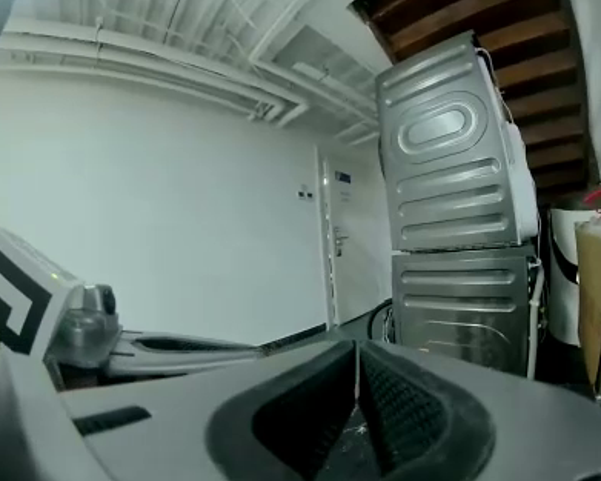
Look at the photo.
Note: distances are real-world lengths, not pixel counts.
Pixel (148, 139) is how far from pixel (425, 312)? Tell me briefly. Around 218 centimetres, point to point.
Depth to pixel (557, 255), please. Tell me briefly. Roughly 79 centimetres from the viewpoint.
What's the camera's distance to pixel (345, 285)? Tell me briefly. 268 centimetres from the camera.
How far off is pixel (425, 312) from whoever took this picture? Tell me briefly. Depth: 77 centimetres.
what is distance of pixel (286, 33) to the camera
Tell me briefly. Roughly 127 centimetres from the viewpoint.
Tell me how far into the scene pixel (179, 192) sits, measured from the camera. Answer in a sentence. That's 179 centimetres.
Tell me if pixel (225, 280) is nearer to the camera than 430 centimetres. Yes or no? Yes
